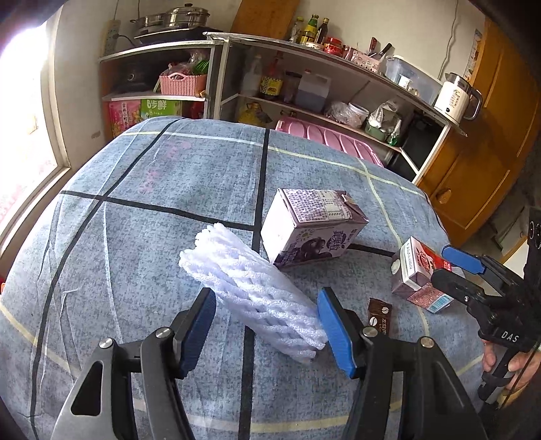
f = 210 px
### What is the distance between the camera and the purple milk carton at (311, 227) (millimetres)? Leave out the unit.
133

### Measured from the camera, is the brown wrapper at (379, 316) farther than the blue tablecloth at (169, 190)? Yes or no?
No.

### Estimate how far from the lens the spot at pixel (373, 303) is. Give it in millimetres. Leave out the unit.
152

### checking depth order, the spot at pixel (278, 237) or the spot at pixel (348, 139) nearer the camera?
spot at pixel (278, 237)

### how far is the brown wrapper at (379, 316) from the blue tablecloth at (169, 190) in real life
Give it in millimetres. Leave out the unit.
227

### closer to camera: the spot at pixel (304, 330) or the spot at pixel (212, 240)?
spot at pixel (304, 330)

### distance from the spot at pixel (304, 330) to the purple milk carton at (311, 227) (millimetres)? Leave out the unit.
65

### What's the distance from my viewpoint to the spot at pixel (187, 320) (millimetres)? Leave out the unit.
81

